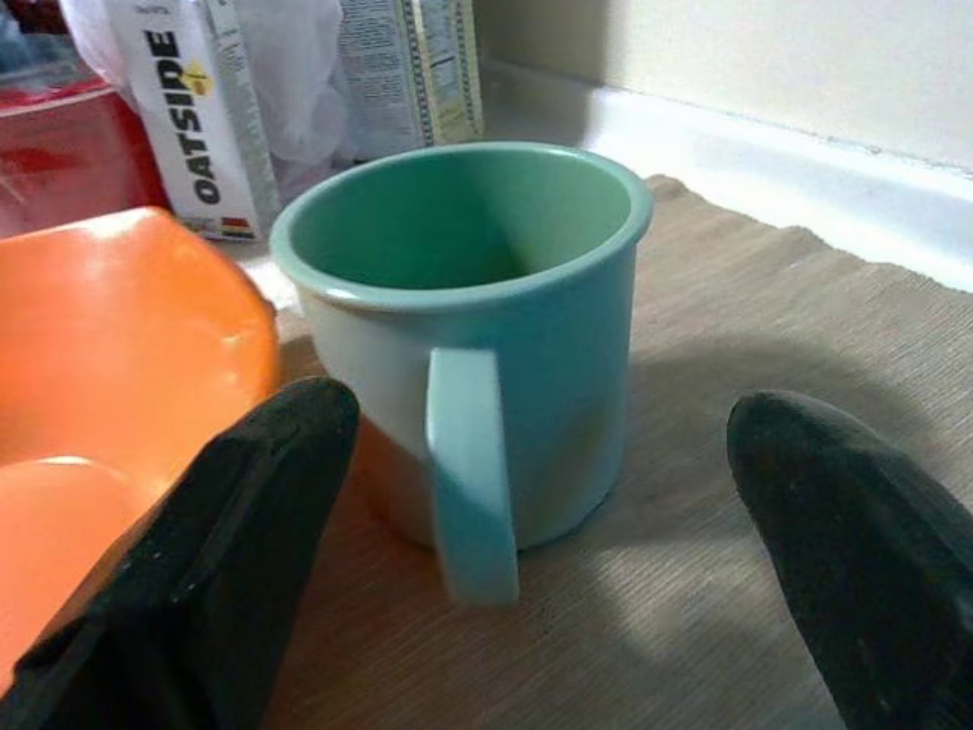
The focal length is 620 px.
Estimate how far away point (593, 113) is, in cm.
37.8
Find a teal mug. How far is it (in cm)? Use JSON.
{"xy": [420, 320], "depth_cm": 10.9}
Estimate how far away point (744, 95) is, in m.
0.297
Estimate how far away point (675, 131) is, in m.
0.329
